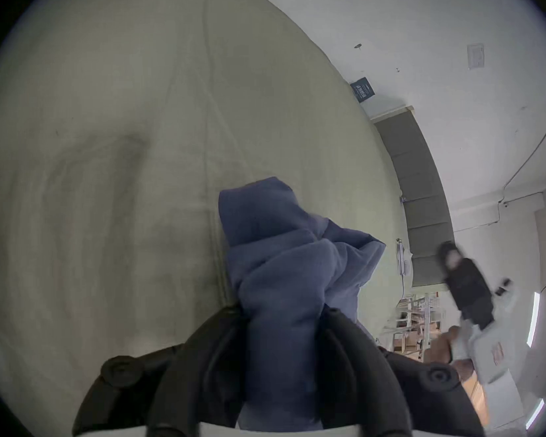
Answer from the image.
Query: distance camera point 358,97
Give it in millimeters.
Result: 972 millimeters
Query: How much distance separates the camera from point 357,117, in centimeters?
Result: 62.2 centimeters
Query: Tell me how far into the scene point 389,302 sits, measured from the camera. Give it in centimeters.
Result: 45.9 centimeters
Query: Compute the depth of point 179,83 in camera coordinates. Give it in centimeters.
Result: 10.0 centimeters
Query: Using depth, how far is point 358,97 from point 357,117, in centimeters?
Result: 56.6 centimeters
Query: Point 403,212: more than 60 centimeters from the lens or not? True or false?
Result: true
